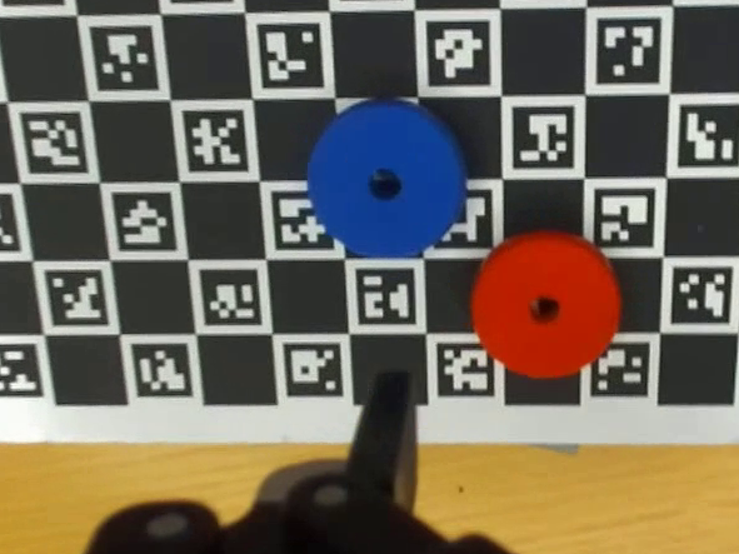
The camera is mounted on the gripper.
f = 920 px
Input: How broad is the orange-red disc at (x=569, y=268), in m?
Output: About 0.036 meters
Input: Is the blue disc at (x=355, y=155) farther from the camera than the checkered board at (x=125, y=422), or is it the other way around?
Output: The checkered board
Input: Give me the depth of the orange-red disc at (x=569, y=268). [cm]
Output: About 22.0 centimeters
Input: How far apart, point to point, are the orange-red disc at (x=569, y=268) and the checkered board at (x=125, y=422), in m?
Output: About 0.127 meters
